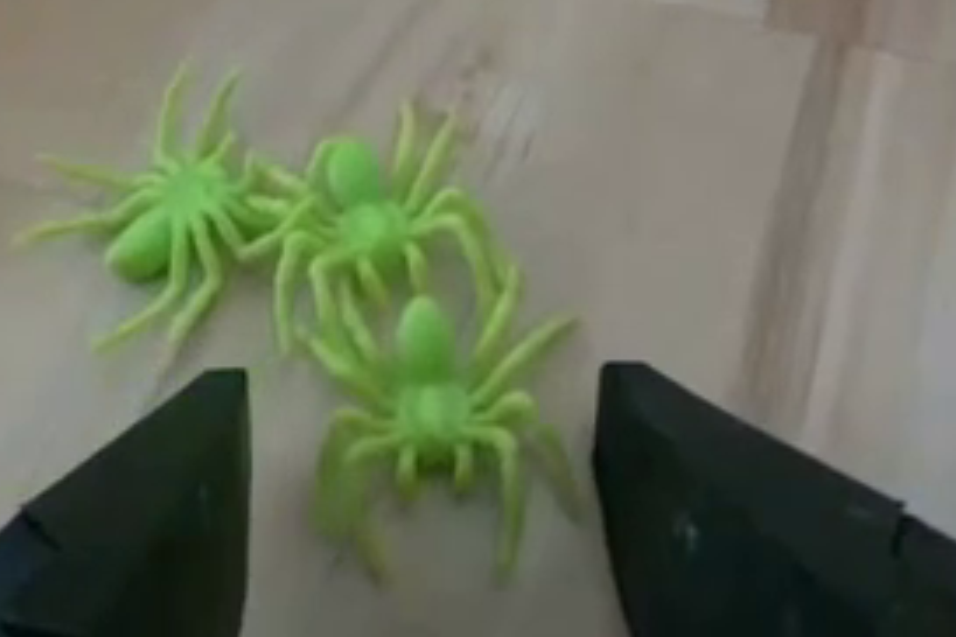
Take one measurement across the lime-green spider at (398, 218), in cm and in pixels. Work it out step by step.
Real size ≈ 2.0 cm
Opposite edges: (281, 255), (468, 196)
Size in the image = √((468 − 281)² + (255 − 196)²) = 196 px
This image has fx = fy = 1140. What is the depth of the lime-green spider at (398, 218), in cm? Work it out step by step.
Depth = focal length × real size / size in the image = 1140 × 2.0 / 196 = 11.6 cm
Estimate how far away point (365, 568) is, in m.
0.10
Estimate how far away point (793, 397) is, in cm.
10.2
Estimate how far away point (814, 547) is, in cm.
7.1
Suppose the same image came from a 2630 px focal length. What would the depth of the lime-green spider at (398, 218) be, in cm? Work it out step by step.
Depth = focal length × real size / size in the image = 2630 × 2.0 / 196 = 26.8 cm
